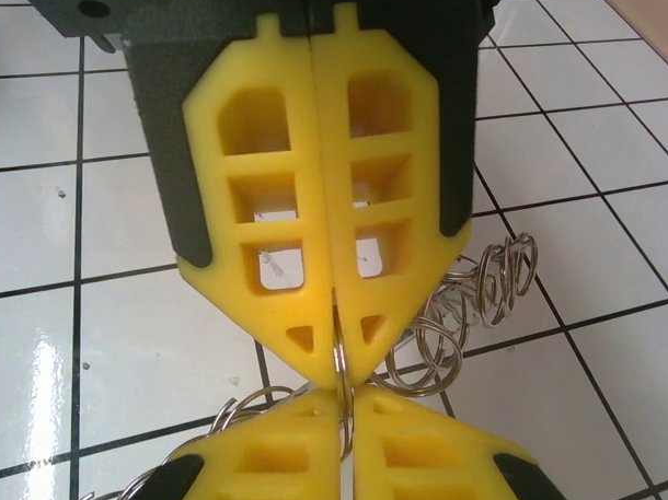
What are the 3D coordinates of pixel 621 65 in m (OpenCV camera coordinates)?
(0.316, -0.203, 0.468)

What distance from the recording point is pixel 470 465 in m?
0.060

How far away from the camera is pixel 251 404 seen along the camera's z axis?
0.790 ft

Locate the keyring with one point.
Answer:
(341,392)

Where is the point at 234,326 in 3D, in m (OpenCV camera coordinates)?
(-0.060, 0.047, 0.263)

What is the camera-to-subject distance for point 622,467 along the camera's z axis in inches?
9.73

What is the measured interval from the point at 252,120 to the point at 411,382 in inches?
8.68

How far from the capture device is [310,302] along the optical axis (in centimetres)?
7.7

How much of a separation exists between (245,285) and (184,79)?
0.033 m

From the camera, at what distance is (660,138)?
0.410 meters

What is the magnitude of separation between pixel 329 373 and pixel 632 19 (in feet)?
2.144

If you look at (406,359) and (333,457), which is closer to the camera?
(333,457)

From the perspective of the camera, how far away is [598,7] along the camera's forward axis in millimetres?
530

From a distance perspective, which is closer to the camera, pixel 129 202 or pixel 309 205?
pixel 309 205

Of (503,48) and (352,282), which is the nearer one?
(352,282)

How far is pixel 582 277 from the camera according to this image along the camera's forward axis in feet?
1.030

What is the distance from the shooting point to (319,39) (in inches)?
2.49
